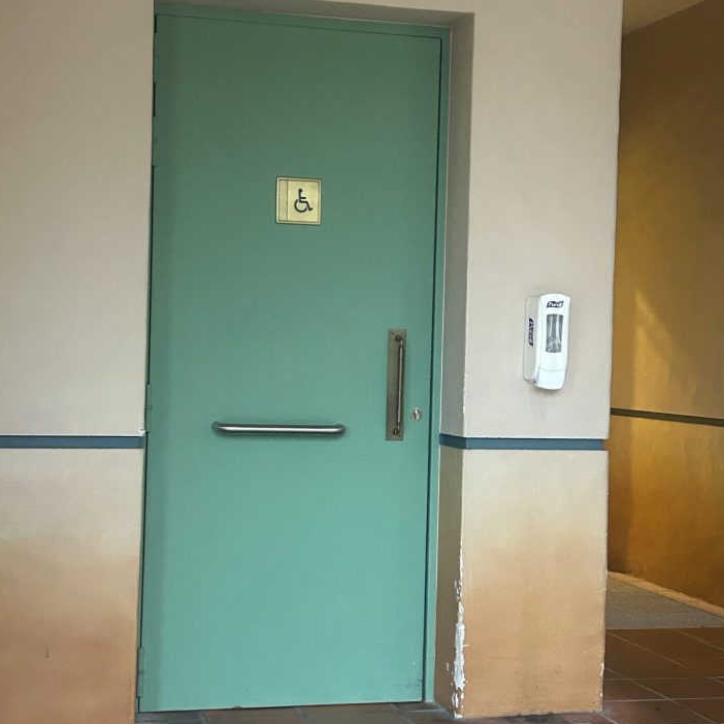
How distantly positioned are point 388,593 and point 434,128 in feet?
5.64

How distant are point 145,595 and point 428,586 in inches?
40.6

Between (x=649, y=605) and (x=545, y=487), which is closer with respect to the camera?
(x=545, y=487)

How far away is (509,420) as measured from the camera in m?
4.32

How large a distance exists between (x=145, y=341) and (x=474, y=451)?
1.20 metres

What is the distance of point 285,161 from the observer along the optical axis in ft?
14.2

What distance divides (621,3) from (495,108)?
0.63m

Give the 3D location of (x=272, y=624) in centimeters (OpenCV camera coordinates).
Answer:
(-32, 94, 434)

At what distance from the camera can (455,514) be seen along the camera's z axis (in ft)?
14.1

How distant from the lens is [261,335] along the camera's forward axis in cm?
433

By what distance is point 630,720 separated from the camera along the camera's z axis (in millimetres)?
4354

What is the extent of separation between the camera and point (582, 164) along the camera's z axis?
4.37 m

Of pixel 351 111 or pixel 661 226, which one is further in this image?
pixel 661 226

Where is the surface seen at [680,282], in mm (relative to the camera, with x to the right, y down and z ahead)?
(1876, -471, 7114)

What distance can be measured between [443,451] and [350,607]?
0.67 m

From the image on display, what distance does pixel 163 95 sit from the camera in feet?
13.9

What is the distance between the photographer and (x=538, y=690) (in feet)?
14.3

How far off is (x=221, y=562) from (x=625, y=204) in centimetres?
446

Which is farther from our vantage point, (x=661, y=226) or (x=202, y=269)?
(x=661, y=226)

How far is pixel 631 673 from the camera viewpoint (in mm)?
5060

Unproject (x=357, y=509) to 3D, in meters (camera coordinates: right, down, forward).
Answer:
(-0.02, 0.54, 4.40)
